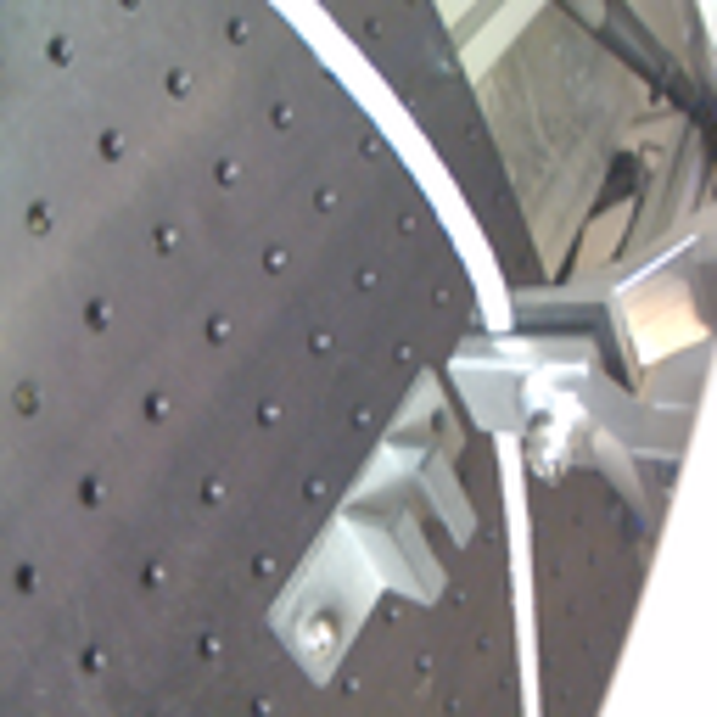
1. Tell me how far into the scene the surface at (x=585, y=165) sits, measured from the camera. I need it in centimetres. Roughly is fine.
51 centimetres
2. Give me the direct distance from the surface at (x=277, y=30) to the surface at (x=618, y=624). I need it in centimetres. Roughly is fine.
29 centimetres
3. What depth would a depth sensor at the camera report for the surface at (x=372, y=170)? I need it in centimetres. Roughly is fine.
20 centimetres
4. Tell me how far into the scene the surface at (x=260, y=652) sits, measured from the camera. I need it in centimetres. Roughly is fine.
17 centimetres
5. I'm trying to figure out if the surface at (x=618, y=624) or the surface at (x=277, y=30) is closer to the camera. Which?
the surface at (x=277, y=30)
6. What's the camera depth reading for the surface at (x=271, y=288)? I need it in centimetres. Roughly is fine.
18 centimetres
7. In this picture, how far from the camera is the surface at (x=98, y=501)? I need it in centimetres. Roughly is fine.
15 centimetres
